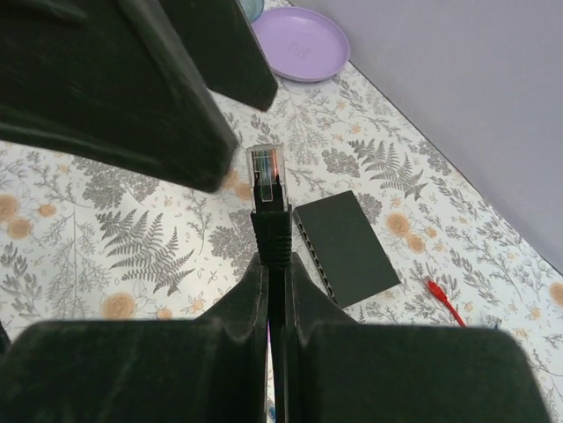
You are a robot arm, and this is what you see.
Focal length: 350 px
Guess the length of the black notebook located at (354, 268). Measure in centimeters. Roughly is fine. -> 15 cm
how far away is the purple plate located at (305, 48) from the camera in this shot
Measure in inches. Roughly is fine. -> 27 in
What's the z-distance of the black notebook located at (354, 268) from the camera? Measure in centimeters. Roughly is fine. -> 49 cm
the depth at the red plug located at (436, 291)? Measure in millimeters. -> 510 mm
